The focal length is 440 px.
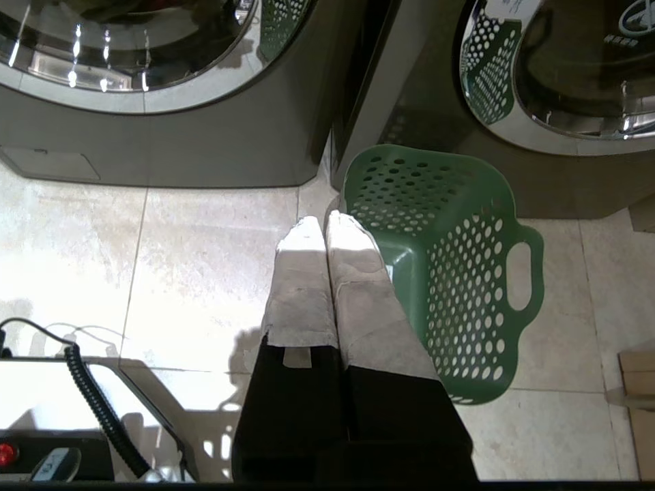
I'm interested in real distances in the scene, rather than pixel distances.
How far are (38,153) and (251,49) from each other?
0.50 m

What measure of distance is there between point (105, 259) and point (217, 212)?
251mm

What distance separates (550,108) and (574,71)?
0.08 meters

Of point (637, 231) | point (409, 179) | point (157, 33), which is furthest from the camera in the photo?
point (637, 231)

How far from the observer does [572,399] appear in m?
0.95

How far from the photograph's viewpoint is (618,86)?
63.6 centimetres

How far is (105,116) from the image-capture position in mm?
688

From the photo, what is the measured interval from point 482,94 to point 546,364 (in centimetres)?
61.5

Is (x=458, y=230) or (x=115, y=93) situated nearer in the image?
(x=115, y=93)

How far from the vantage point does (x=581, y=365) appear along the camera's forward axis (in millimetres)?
974

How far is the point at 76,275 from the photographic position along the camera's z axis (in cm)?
85.5

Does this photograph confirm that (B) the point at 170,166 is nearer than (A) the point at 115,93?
No

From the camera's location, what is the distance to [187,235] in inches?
36.23

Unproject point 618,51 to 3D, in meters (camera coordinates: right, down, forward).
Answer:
(0.354, -0.238, 0.571)

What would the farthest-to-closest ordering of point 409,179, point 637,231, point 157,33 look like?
point 637,231 > point 409,179 > point 157,33

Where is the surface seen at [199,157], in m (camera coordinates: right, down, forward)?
(-0.245, -0.168, 0.829)

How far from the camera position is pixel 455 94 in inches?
26.01

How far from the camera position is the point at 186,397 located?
0.82 m

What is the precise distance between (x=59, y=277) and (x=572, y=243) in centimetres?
112.6

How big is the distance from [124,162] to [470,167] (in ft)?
2.07

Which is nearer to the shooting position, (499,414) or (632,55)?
(632,55)

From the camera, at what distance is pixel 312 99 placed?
2.278 feet

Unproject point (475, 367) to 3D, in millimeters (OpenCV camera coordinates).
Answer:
(239, 200, 744)
